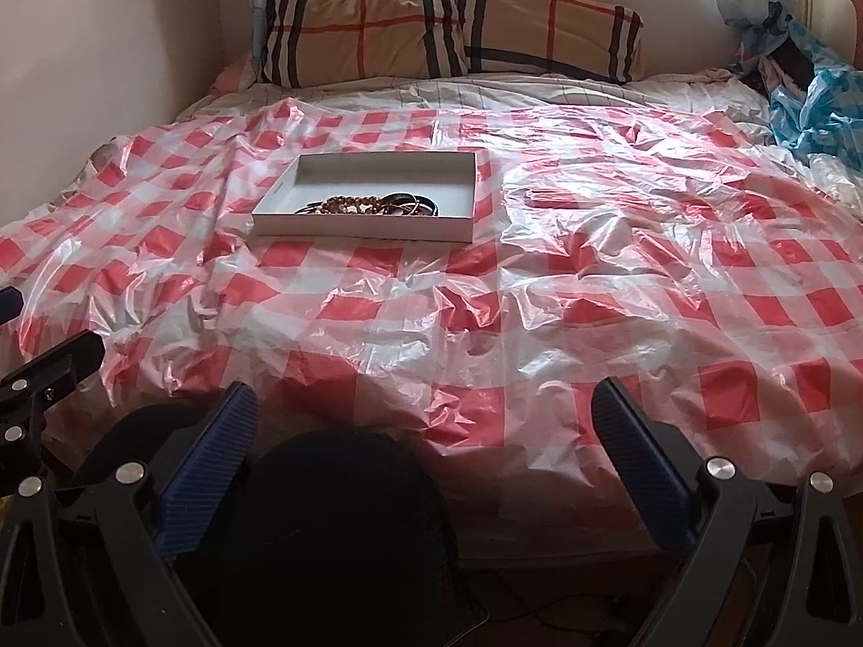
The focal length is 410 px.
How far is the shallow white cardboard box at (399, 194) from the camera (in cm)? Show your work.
Real span ~ 30.4 cm
Opposite edges: (269, 190), (474, 197)
Span in pixels = sqrt((474 - 269)**2 + (197 - 190)**2) = 205 px
Depth = focal length * real span / span in pixels = 410 * 30.4 / 205 = 60.8 cm
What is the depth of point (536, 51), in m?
1.073
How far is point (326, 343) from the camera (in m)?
0.320
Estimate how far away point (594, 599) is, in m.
0.501
